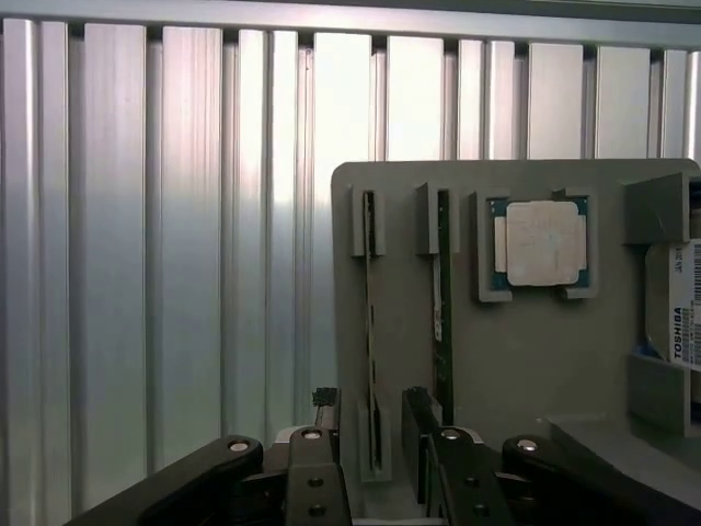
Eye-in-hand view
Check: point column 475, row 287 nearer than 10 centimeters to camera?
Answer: No.
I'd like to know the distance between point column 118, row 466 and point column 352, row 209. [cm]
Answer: 18.5 centimeters.
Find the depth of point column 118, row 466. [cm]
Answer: 23.0 centimeters.
